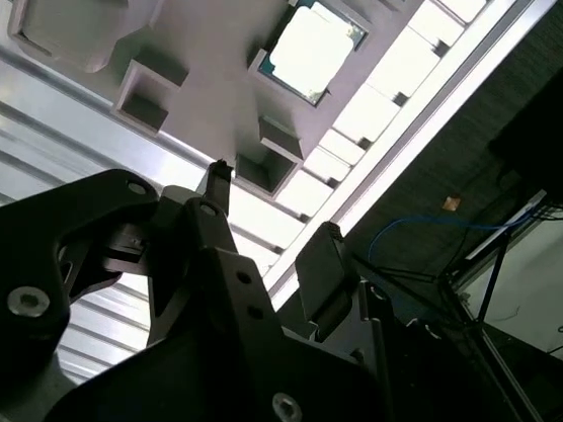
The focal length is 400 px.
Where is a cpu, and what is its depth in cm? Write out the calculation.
Location: (310, 52)
Edge pixels: (282, 31), (338, 68)
Apparent span = √((338 − 282)² + (68 − 31)²) = 67 px
Physical span ≈ 4.3 cm
Distance from the camera = focal length × physical span / apparent span = 400 × 4.3 / 67 = 25.7 cm
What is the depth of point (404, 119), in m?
0.30
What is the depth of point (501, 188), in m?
1.22
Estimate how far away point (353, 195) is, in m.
0.33
